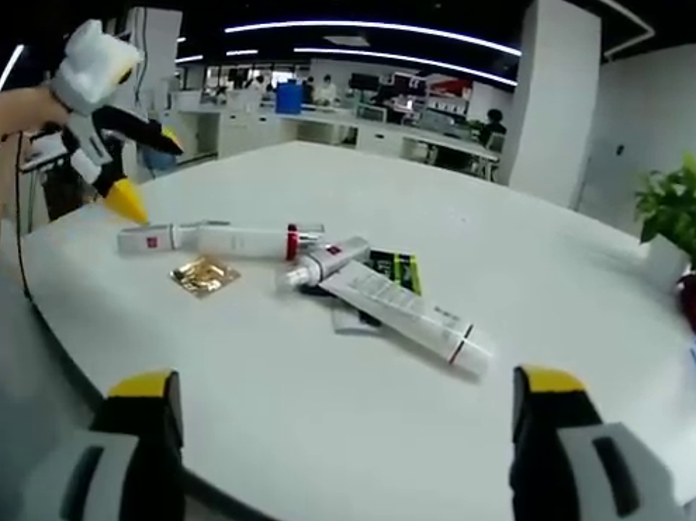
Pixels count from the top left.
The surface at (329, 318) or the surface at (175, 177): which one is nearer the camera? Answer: The surface at (329, 318).
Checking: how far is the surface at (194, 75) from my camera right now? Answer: Around 435.9 cm.
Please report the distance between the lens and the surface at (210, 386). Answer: Around 19.7 cm.
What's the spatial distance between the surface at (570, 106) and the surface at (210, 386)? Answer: Around 289.2 cm.
